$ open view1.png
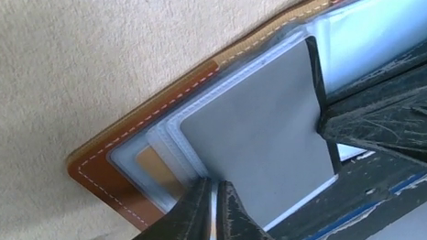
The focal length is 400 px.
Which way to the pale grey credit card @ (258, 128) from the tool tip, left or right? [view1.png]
To bring the tool in line with the pale grey credit card @ (258, 128), nudge it right.
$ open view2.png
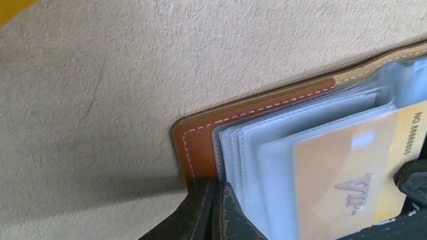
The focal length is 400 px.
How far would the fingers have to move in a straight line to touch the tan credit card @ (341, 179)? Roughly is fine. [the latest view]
The tan credit card @ (341, 179) lies roughly 2 in from the fingertips.
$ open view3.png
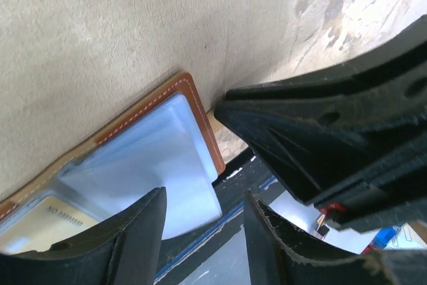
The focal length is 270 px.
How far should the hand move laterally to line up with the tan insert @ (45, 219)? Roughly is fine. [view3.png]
I need to move sideways to line up with the tan insert @ (45, 219), and the move is 3 in left.
